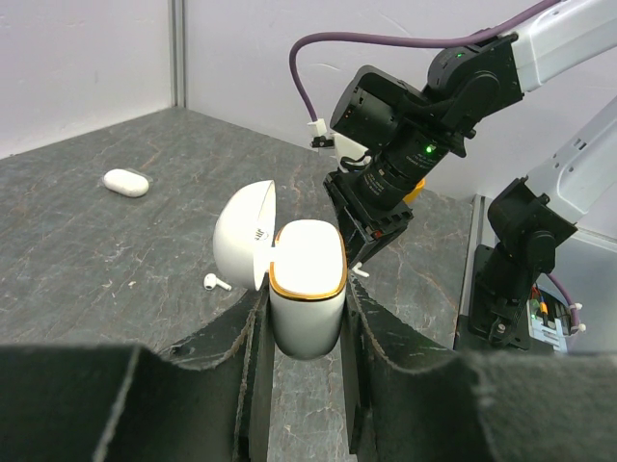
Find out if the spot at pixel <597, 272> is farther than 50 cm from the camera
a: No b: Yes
b
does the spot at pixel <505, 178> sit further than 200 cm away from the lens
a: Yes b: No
b
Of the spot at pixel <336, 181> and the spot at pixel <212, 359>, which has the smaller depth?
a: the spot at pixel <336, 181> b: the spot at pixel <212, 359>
b
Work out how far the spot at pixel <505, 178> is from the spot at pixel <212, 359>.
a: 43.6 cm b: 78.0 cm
b
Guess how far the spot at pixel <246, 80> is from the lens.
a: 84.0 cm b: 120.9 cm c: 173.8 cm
a
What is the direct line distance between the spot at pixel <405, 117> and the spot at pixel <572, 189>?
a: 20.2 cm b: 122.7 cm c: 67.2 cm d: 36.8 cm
a
